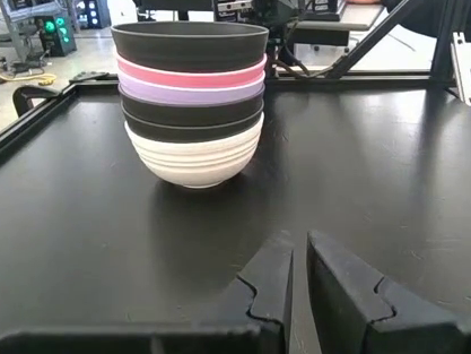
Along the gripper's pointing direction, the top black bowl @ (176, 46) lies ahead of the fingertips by 22.4 centimetres.
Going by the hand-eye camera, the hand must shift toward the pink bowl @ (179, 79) up.
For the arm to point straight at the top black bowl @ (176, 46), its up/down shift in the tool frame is 6.0 centimetres up.
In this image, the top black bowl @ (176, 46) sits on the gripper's left.
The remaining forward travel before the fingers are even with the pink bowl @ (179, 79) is 22.6 centimetres.
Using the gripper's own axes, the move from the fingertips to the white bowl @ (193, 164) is 8.0 centimetres left, 4.5 centimetres down and 23.7 centimetres forward.
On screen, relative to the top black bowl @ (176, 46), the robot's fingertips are lower.
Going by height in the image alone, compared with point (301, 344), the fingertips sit higher.
